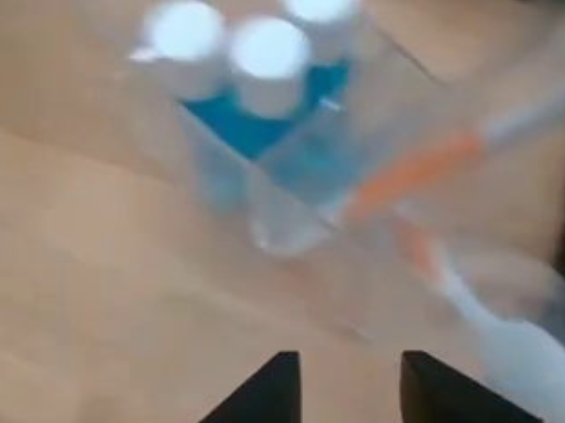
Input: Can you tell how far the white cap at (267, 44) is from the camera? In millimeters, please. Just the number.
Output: 177
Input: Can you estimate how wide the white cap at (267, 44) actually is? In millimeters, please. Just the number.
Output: 22
